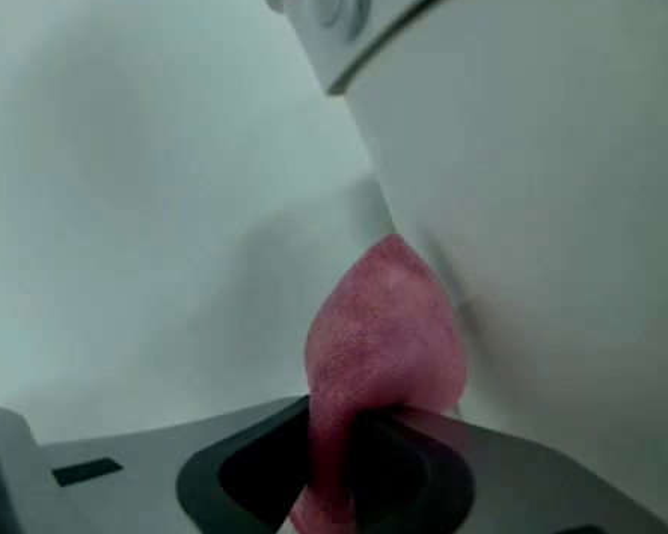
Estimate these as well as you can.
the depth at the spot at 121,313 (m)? ~0.187 metres
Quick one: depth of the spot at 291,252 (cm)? ~23.9 centimetres
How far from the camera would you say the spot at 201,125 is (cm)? ~16.9 centimetres
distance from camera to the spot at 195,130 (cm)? ~16.8 centimetres
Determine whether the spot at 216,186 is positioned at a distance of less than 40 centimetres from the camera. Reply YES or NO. YES
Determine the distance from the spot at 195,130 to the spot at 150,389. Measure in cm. ~30.7 centimetres
